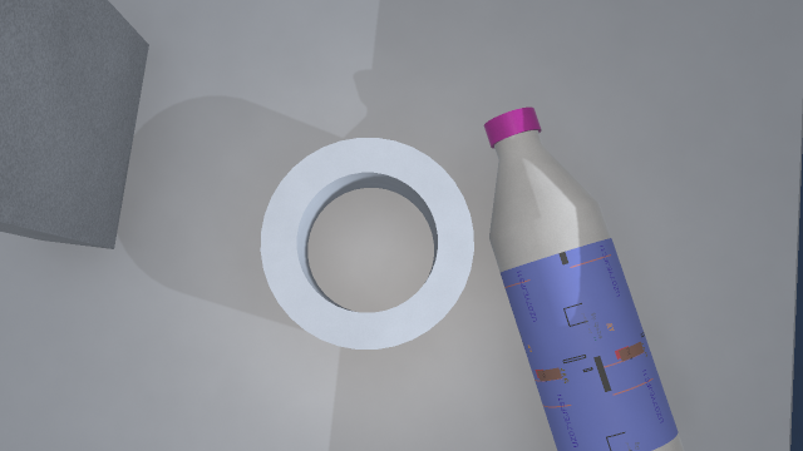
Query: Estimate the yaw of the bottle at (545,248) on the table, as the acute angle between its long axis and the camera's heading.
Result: 17°
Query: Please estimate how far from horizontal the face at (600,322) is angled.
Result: 8°
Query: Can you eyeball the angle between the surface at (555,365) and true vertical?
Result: 44°
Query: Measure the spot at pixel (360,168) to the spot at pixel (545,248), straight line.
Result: 4 in
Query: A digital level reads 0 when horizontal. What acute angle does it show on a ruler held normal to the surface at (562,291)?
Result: 74°
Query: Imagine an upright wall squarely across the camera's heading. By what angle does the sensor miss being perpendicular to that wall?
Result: 7°
